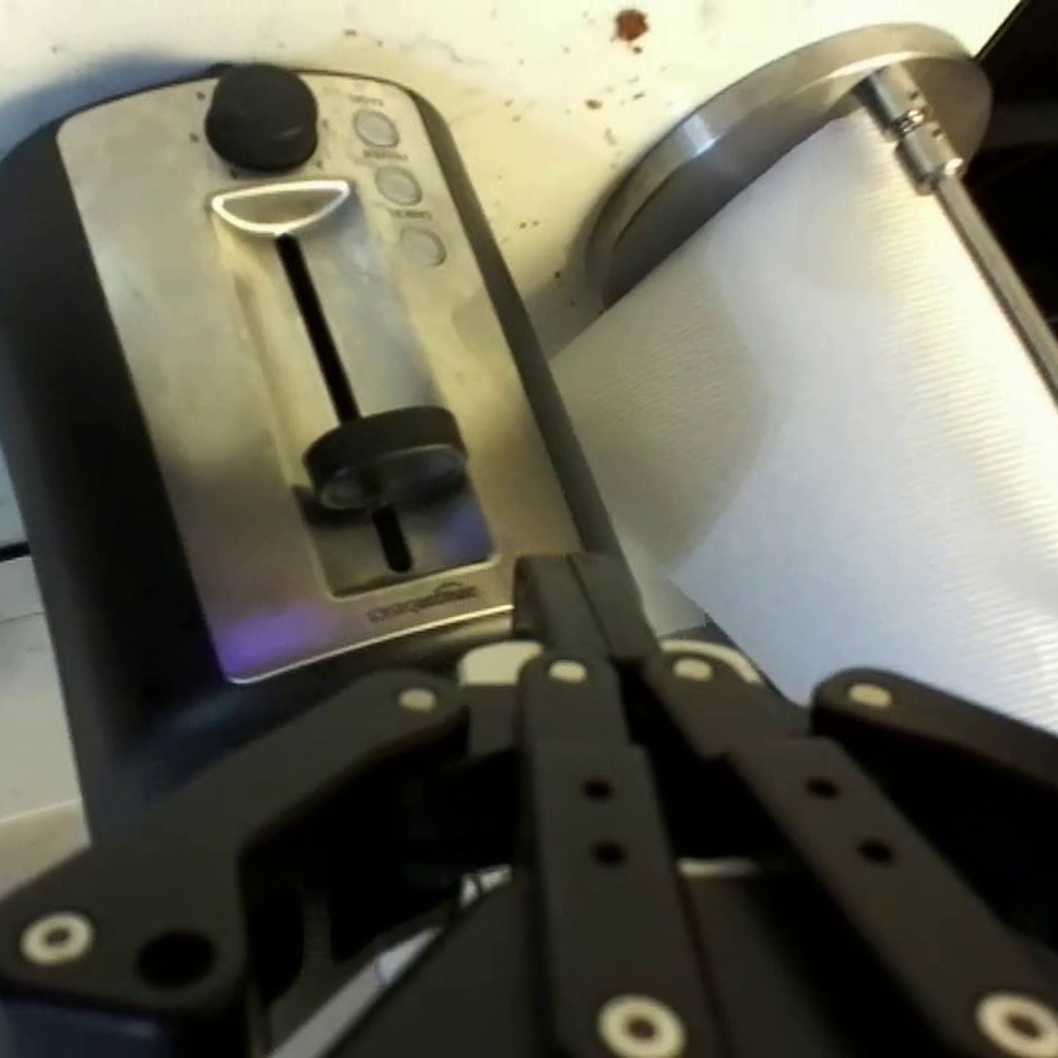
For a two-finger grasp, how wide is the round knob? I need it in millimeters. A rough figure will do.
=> 28
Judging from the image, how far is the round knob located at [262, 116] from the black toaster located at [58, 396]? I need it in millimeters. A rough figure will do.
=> 86
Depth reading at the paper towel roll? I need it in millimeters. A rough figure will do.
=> 380
